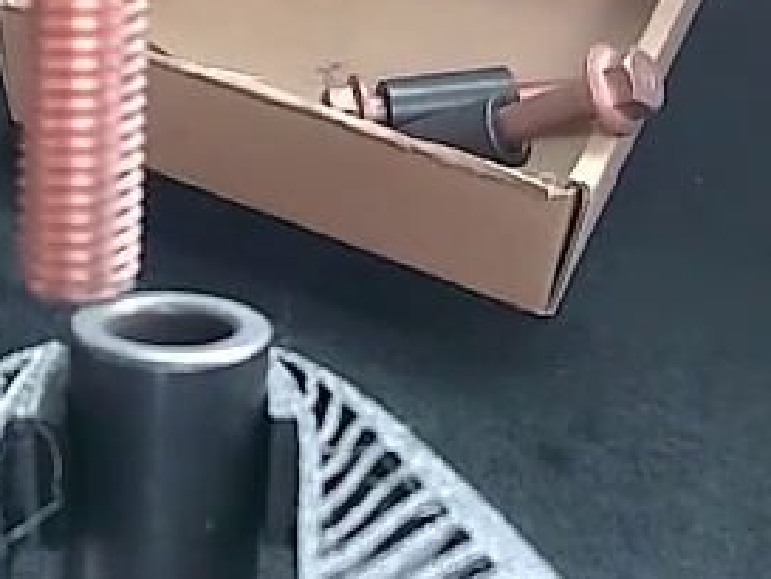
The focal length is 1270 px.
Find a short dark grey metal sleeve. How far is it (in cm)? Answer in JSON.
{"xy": [165, 365], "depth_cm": 11.0}
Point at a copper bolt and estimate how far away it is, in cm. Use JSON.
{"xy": [617, 88], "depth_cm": 26.8}
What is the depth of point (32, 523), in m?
0.114
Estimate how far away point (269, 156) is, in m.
0.294
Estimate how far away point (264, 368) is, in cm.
11.6
